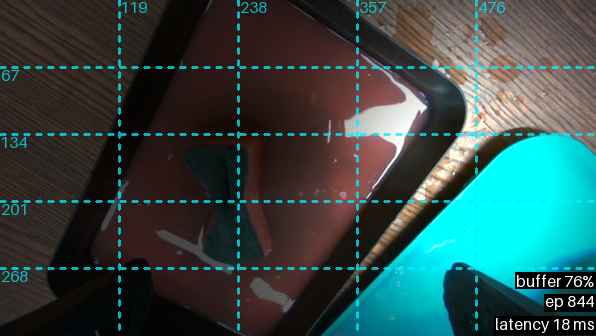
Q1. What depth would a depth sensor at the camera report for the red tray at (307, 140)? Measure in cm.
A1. The depth is 22.7 cm.

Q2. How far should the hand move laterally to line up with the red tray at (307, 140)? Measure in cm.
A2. From here, 0.7 cm right.

